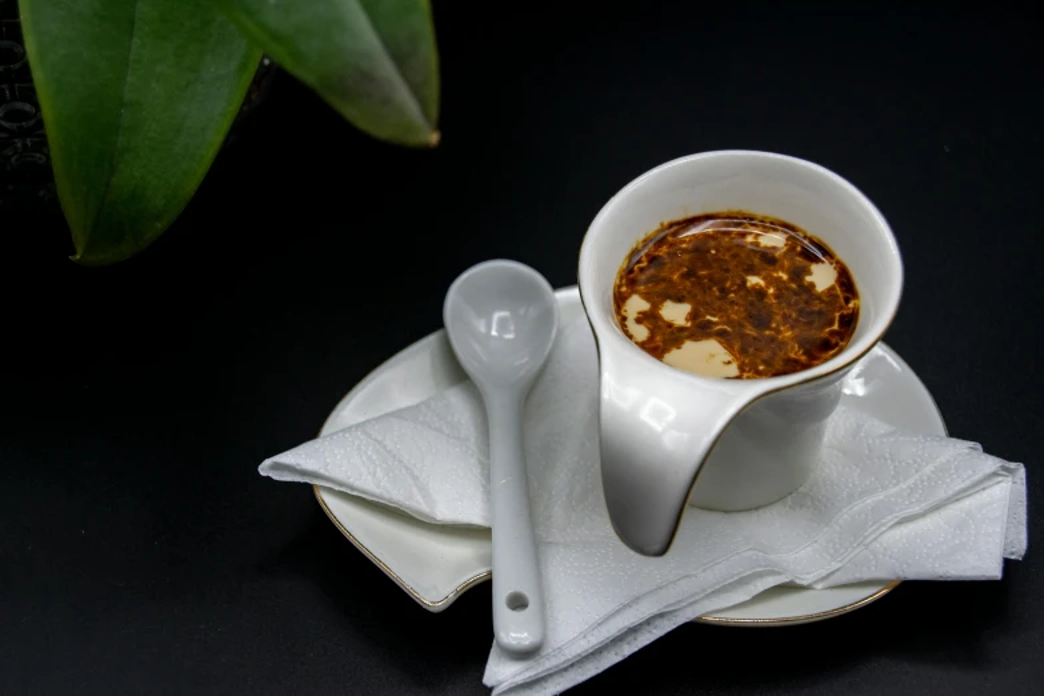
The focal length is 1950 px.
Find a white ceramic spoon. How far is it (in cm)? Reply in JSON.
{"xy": [504, 380], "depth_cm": 45.7}
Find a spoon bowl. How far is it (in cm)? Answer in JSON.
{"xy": [502, 323], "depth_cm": 46.9}
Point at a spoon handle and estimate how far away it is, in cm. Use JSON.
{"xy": [514, 531], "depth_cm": 42.2}
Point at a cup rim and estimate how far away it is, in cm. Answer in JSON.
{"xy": [748, 384], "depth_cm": 38.7}
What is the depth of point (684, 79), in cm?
55.9
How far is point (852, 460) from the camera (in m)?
0.441
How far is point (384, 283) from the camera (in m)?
0.507
